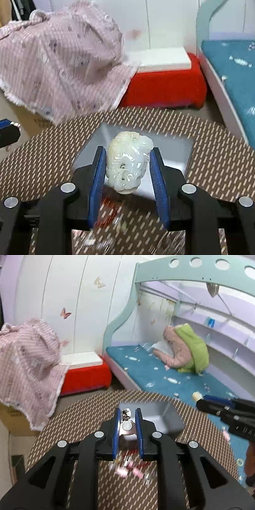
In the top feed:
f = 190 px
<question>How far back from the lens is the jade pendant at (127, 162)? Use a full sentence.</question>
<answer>Measured from the camera, the jade pendant at (127, 162) is 119 millimetres away.</answer>
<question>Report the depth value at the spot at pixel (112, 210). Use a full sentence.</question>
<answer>The camera is separated from the spot at pixel (112, 210) by 257 millimetres.</answer>
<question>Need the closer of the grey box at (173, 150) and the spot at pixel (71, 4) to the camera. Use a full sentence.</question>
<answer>The grey box at (173, 150) and the spot at pixel (71, 4) differ in depth, and the closer of them is the grey box at (173, 150).</answer>
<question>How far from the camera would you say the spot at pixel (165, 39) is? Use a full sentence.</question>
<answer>The spot at pixel (165, 39) is at a depth of 1351 millimetres.</answer>
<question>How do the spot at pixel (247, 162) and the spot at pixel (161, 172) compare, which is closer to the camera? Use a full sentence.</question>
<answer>Between the spot at pixel (247, 162) and the spot at pixel (161, 172), the lens is nearest to the spot at pixel (161, 172).</answer>
